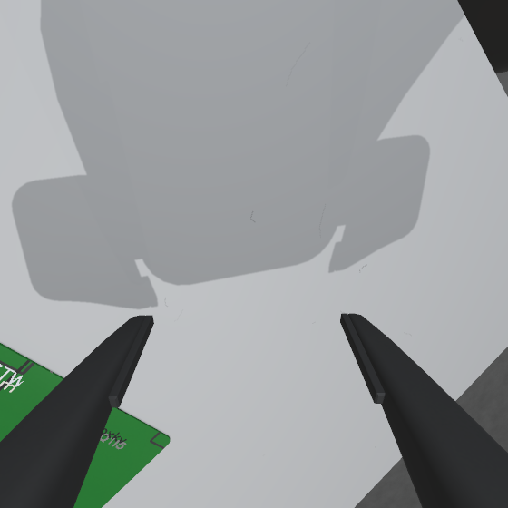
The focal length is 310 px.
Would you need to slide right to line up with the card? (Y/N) N.
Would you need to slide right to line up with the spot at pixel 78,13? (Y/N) N.
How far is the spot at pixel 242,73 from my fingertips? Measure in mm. About 83 millimetres.
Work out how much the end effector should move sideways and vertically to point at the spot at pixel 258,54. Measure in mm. Right by 4 millimetres / up by 84 millimetres.
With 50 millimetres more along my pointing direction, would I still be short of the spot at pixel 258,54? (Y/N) N.
